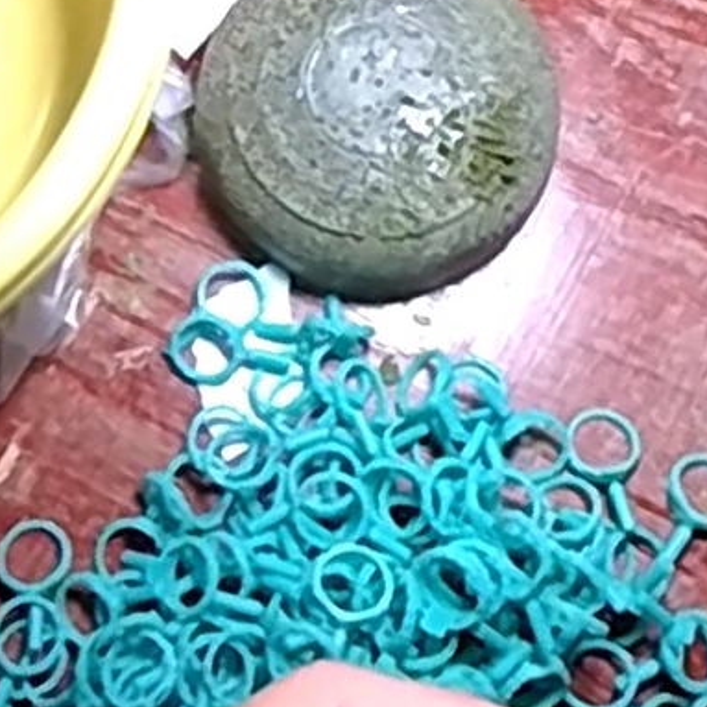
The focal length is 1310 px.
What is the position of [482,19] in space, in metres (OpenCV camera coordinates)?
(0.038, -0.098, 0.379)

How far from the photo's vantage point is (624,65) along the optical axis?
0.415 metres

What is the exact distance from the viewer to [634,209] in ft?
1.341

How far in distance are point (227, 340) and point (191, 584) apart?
0.071 metres

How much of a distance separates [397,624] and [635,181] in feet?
0.508

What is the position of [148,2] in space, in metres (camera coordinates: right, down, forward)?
(-0.051, -0.088, 0.319)

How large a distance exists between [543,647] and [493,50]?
166 mm

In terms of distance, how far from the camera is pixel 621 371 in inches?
15.84

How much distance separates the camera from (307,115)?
37.3cm

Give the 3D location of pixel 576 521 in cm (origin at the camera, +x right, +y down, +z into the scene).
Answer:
(6.3, 4.6, 38.6)

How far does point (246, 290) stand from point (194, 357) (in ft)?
0.084

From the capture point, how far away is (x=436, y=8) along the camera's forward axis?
0.379 m

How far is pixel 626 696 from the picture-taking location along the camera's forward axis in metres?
0.379

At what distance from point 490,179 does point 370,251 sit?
0.131ft

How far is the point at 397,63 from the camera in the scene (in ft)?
1.233

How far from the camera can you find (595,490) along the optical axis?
38.9 cm

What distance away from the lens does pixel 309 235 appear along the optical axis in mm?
376

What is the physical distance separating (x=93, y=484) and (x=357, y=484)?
0.263ft
